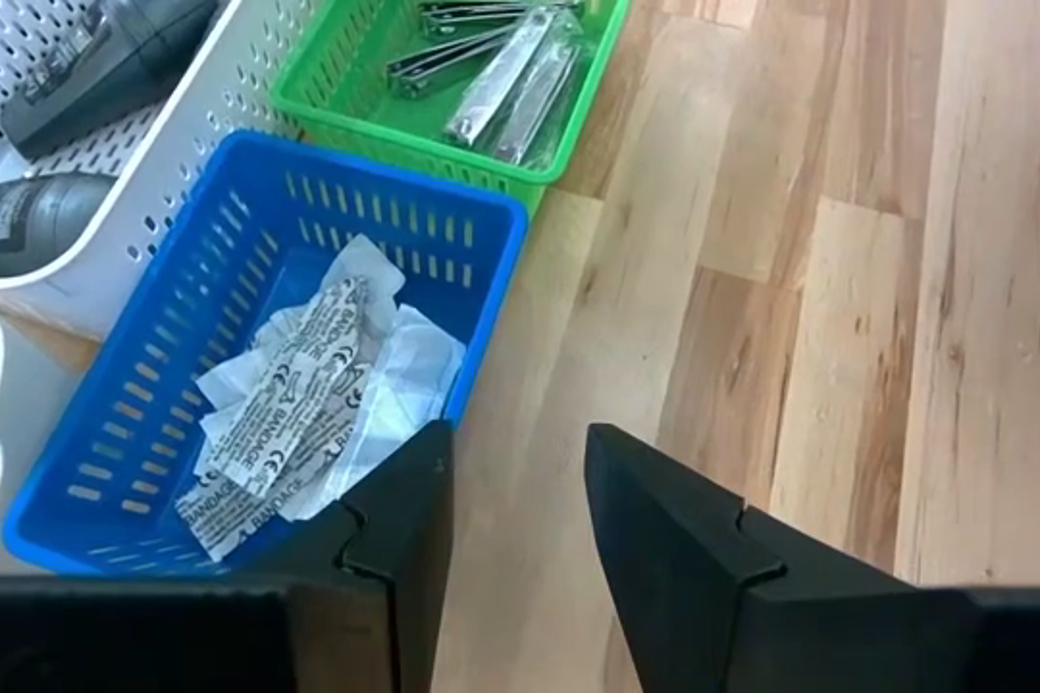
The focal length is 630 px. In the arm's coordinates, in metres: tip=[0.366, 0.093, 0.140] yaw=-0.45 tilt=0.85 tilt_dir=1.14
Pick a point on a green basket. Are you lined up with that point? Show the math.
Green basket: at (332, 93)
Spot straight below the gripper: (507, 576)
Offset right in the picture ≈ -0.067 m
Offset up in the picture ≈ 0.181 m
Picture right, in the arm's axes = (cos(yaw), sin(yaw)) = (cos(-0.45), sin(-0.45)) = (0.900, -0.435)
Picture up, in the arm's axes = (-sin(yaw), cos(yaw)) = (0.435, 0.900)
Move = offset right * picture right + offset up * picture up = -0.067 * (0.900, -0.435) + 0.181 * (0.435, 0.900) = (0.018, 0.192) m
New position = tip + move = (0.366, 0.093) + (0.018, 0.192) = (0.384, 0.285) m
Distance to move = sqrt(0.018^2 + 0.192^2) = 0.193 m
Lined up (within 0.02 m)? 0.193 >= 0.02, so no
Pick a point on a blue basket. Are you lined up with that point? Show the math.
Blue basket: at (289, 195)
Spot straight below the gripper: (507, 576)
Offset right in the picture ≈ -0.080 m
Offset up in the picture ≈ 0.130 m
Picture right, in the arm's axes = (cos(yaw), sin(yaw)) = (cos(-0.45), sin(-0.45)) = (0.900, -0.435)
Picture up, in the arm's axes = (-sin(yaw), cos(yaw)) = (0.435, 0.900)
Move = offset right * picture right + offset up * picture up = -0.080 * (0.900, -0.435) + 0.130 * (0.435, 0.900) = (-0.015, 0.152) m
New position = tip + move = (0.366, 0.093) + (-0.015, 0.152) = (0.351, 0.245) m
Distance to move = sqrt((-0.015)^2 + 0.152^2) = 0.153 m
Lined up (within 0.02 m)? 0.153 >= 0.02, so no
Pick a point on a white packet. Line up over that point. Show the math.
White packet: at (416, 366)
Spot straight below the gripper: (507, 576)
Offset right in the picture ≈ -0.030 m
Offset up in the picture ≈ 0.063 m
Picture right, in the arm's axes = (cos(yaw), sin(yaw)) = (cos(-0.45), sin(-0.45)) = (0.900, -0.435)
Picture up, in the arm's axes = (-sin(yaw), cos(yaw)) = (0.435, 0.900)
Move = offset right * picture right + offset up * picture up = -0.030 * (0.900, -0.435) + 0.063 * (0.435, 0.900) = (0.000, 0.070) m
New position = tip + move = (0.366, 0.093) + (0.000, 0.070) = (0.366, 0.163) m
Distance to move = sqrt(0.000^2 + 0.070^2) = 0.070 m
Lined up already (within 0.02 m)? 0.070 >= 0.02, so no
